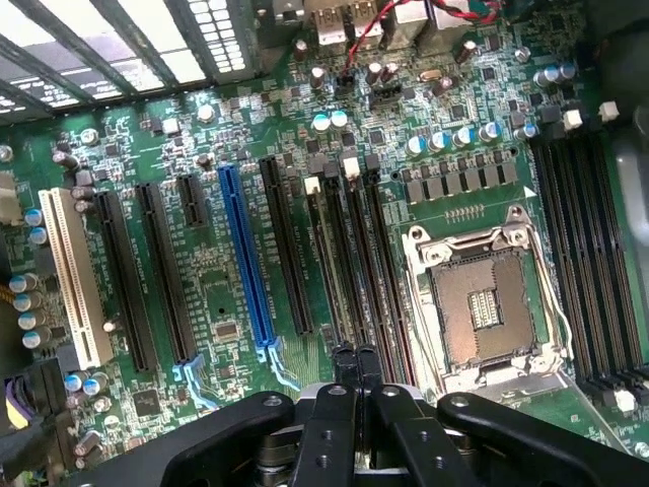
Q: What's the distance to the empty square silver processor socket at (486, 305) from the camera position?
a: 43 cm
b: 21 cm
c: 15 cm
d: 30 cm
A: b
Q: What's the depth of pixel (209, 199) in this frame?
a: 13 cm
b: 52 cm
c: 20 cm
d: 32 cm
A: c
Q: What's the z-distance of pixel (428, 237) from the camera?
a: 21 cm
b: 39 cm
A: a
